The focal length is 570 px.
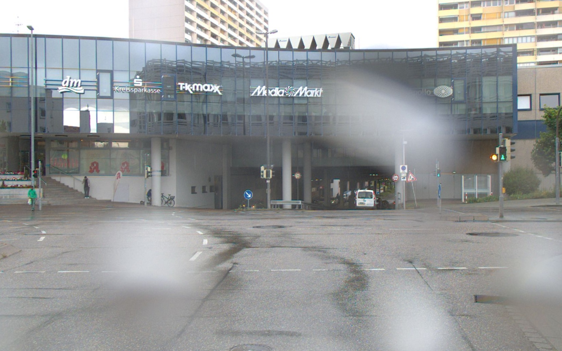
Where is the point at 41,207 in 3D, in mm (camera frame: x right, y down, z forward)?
(-16105, 2027, 38058)

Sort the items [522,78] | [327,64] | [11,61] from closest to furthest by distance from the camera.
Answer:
[11,61] → [327,64] → [522,78]

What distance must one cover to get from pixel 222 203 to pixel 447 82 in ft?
84.8

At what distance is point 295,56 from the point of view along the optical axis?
47.2 m

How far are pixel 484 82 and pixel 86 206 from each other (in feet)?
109

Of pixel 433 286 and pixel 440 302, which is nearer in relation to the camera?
pixel 440 302

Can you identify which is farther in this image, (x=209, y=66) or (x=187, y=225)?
(x=209, y=66)

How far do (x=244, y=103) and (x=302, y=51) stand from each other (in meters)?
7.91

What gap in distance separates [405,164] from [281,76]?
482 inches

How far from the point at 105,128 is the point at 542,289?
129 feet

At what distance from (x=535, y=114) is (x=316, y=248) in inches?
1817

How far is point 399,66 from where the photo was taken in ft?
156

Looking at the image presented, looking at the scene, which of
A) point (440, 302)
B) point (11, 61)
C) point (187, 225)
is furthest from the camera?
point (11, 61)

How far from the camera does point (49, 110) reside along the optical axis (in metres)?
41.9

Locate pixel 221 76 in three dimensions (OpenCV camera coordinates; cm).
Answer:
(-487, -768, 4576)

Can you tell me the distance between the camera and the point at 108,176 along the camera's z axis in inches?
1875

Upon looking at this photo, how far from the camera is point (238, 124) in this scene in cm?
4629

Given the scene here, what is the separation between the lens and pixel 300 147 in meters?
58.7

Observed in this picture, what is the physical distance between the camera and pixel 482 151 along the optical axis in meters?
53.6

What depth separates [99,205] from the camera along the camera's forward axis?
145ft

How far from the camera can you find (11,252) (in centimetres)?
1156

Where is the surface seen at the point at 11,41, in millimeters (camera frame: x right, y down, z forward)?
(-19817, -9391, 41382)

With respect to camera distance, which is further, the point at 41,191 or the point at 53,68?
the point at 53,68
